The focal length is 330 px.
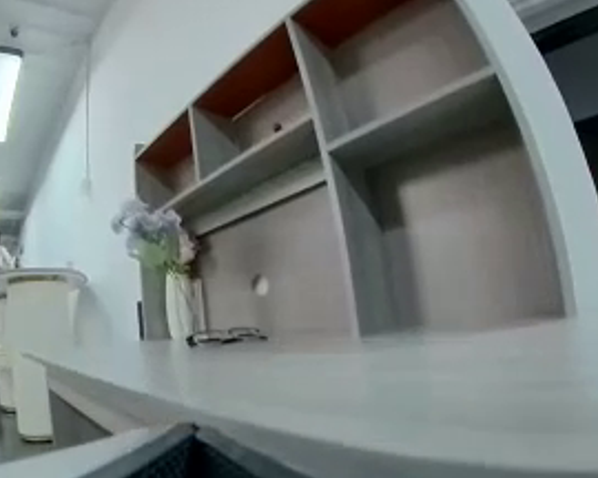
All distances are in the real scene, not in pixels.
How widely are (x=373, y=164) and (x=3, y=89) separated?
2.584 metres

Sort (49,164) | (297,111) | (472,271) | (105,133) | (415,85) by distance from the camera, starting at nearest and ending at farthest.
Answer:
1. (472,271)
2. (415,85)
3. (297,111)
4. (105,133)
5. (49,164)

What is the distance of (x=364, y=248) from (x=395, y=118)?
0.186 metres

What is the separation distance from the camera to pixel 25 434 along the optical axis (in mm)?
918

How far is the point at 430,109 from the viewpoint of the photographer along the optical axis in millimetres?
417

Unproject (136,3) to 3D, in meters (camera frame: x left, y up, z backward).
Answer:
(0.772, 1.263, -1.432)

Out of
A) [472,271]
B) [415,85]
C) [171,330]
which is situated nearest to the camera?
[472,271]

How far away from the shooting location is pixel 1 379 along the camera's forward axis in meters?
1.254

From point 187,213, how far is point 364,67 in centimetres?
52.3

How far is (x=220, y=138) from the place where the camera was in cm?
76.0

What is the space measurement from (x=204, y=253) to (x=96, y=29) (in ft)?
7.147

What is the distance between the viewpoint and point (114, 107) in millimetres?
1485

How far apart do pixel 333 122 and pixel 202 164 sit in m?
0.308

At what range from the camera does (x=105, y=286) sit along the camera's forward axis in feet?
4.610

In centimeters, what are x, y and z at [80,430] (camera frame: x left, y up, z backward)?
(46.1, -42.5, -56.1)

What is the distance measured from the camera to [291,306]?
0.678 meters

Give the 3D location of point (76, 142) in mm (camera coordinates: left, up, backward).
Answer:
(1475, 698, -1925)

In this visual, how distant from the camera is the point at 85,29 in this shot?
74.51 inches

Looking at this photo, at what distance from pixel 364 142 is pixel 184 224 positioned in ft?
1.893

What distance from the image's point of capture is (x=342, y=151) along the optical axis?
492 mm

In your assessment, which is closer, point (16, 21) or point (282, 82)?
point (282, 82)

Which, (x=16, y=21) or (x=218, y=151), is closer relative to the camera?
(x=218, y=151)

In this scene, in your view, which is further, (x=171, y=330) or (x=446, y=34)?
(x=171, y=330)
